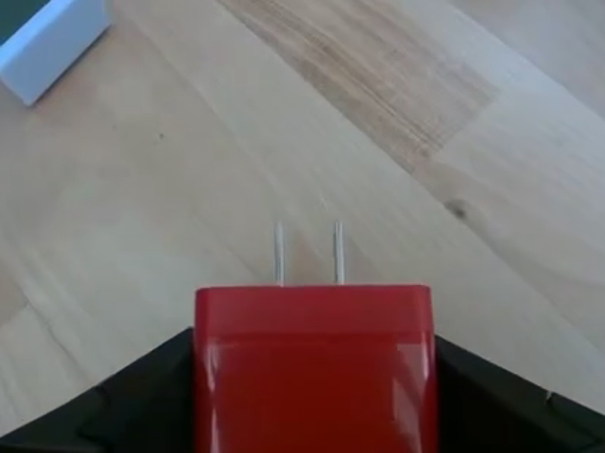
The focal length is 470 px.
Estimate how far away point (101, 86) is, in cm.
13.0
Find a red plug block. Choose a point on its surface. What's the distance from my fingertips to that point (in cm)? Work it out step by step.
Where the fingertips would meet: pixel (305, 350), depth ~ 11.0 cm
Red plug block: pixel (317, 428), depth ~ 8.3 cm
Forward = object depth - fingertip depth = 8.3 - 11.0 = -2.7 cm
Right of the fingertips ~ 0.0 cm
Down from the fingertips ~ 0.9 cm
Total distance = sqrt(forward**2 + right**2 + down**2) = sqrt((-2.7)**2 + 0.0**2 + 0.9**2) = 2.8 cm
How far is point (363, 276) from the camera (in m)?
0.113
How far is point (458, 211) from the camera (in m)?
0.115
